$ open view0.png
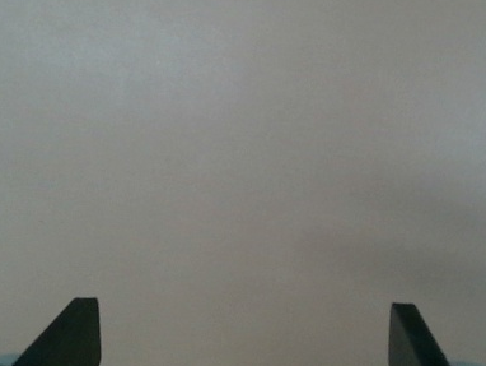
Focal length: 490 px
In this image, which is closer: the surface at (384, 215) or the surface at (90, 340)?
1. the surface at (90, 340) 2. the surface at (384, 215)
1. the surface at (90, 340)
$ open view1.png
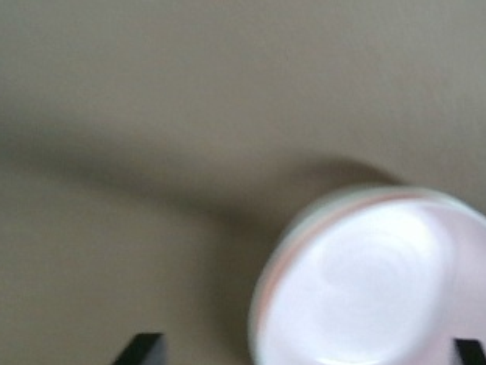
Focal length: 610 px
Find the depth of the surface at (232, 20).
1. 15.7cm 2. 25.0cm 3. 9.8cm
2. 25.0cm
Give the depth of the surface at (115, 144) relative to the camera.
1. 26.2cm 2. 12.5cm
1. 26.2cm
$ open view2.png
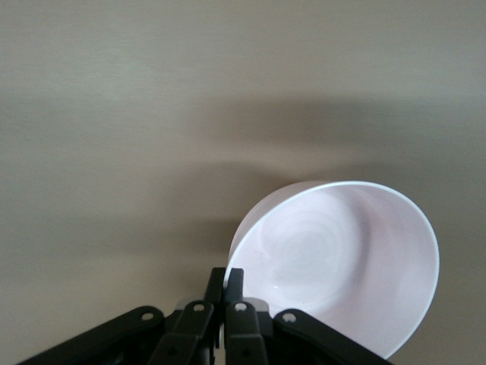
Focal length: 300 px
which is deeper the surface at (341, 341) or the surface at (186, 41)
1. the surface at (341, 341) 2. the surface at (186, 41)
2. the surface at (186, 41)
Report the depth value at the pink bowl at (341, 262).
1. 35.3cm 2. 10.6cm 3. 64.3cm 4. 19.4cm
4. 19.4cm
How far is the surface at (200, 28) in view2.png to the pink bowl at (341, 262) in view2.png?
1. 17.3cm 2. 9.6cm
1. 17.3cm
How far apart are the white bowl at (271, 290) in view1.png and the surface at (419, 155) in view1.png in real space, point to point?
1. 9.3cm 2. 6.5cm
1. 9.3cm
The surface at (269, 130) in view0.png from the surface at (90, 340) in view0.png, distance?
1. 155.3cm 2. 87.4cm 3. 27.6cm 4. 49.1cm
4. 49.1cm
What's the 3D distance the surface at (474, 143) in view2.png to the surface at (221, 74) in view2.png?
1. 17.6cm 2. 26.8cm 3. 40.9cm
1. 17.6cm
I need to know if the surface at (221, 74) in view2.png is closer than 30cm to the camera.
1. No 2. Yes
2. Yes
